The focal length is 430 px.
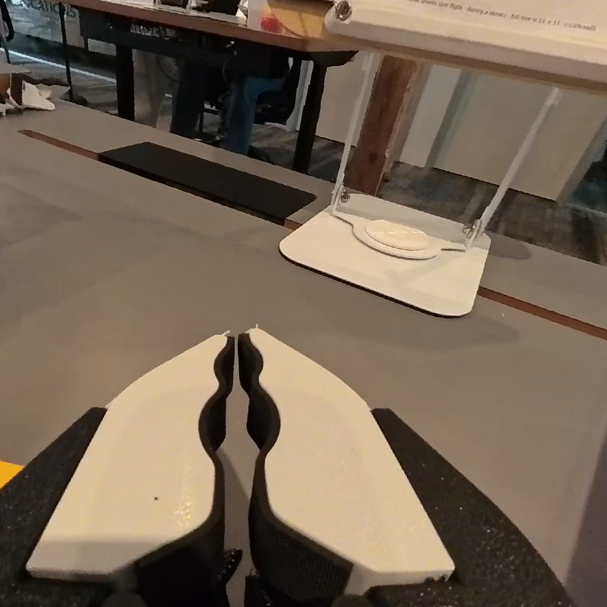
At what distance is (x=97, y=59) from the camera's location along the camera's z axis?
4.80m

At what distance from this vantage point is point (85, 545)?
0.184ft

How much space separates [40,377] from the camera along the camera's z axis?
0.21m

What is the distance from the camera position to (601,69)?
34.5cm

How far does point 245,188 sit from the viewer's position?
1.712 feet

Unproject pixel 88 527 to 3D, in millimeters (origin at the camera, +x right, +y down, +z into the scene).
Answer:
(-34, 35, 59)

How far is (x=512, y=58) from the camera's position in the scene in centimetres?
35.6

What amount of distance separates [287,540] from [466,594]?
2.5 centimetres

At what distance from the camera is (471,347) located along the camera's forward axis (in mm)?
330

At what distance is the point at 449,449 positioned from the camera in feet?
0.77

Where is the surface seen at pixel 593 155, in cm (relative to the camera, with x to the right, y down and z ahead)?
(185.1, -89.1, 339.5)

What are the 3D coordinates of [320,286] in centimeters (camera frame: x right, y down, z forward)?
(1.0, -0.8, 35.8)

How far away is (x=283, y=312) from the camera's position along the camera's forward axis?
31.7cm
